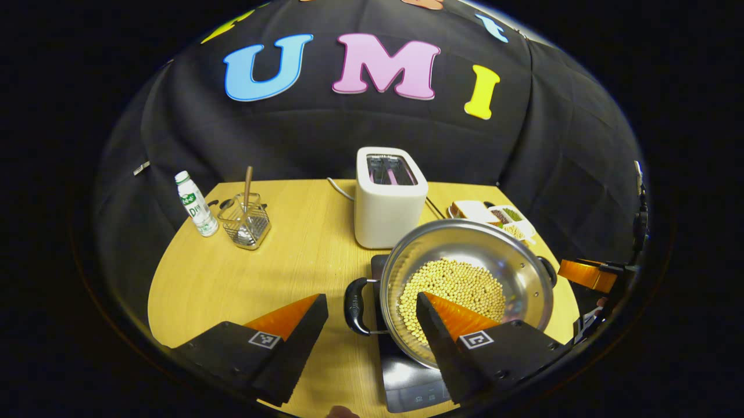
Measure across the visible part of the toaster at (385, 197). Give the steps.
True size ≈ 11.5 cm
Edges: (354, 196), (425, 200)
Size in the image = √((425 - 354)² + (200 - 196)²) = 71 px
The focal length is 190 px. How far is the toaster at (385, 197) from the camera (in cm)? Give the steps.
Depth = focal length · true size / size in the image = 190 · 11.5 / 71 = 30.8 cm
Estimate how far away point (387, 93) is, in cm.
54.2
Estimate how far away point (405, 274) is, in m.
0.26
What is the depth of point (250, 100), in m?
0.42
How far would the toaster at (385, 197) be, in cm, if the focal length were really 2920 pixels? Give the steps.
Depth = focal length · true size / size in the image = 2920 · 11.5 / 71 = 473.0 cm
